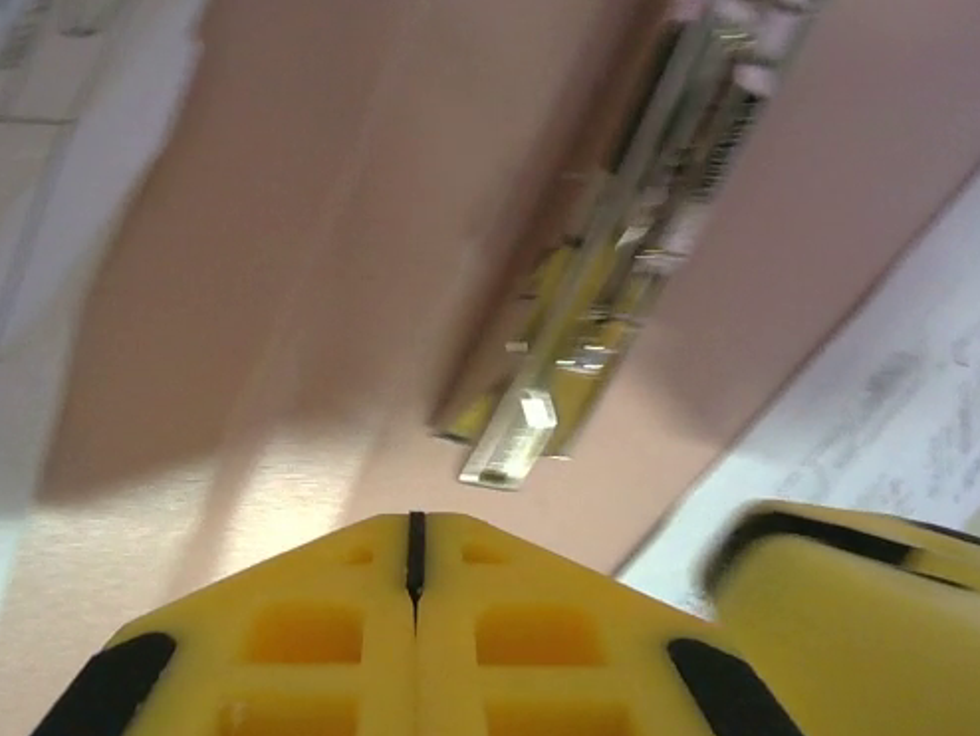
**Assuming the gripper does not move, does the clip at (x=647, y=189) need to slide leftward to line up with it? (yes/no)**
yes

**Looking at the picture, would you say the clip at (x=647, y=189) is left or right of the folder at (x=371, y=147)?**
right

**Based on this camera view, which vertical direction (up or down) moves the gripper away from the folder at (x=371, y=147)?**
down

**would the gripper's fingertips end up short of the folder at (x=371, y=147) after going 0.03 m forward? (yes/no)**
no

